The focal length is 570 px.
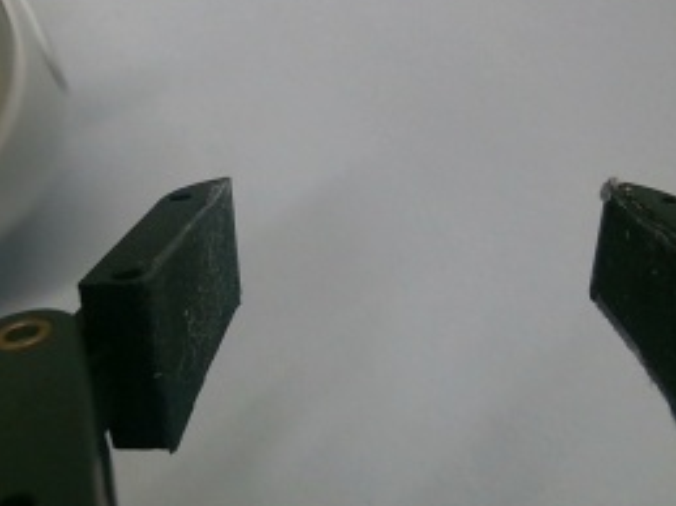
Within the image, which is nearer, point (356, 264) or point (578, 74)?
point (356, 264)

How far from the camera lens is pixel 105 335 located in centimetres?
7.8

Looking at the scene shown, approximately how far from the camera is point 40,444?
0.059m

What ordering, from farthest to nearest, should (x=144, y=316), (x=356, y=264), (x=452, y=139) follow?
(x=452, y=139)
(x=356, y=264)
(x=144, y=316)

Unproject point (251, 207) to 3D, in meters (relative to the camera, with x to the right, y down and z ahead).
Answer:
(-0.030, -0.016, 0.202)

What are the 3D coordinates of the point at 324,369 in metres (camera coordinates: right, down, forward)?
(-0.004, 0.037, 0.182)

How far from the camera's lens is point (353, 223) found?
20.7cm

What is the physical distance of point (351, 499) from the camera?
16.7cm

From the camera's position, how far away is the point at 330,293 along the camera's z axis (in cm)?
19.3

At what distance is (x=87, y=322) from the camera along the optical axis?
78 mm

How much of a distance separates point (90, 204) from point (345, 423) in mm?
110

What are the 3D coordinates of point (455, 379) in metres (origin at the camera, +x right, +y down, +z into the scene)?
(0.039, 0.042, 0.188)

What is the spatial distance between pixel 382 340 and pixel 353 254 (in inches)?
1.28

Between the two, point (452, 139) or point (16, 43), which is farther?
point (452, 139)

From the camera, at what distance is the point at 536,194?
0.228 meters

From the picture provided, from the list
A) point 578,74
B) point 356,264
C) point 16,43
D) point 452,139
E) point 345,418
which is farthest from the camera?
point 578,74

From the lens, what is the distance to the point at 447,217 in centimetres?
21.5

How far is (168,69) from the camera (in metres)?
0.221

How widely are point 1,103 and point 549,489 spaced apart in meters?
0.192

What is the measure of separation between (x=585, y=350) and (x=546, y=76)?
0.435 ft

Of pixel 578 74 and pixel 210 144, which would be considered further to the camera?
pixel 578 74

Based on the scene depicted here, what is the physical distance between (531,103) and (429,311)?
118 mm

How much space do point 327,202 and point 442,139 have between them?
6.0cm
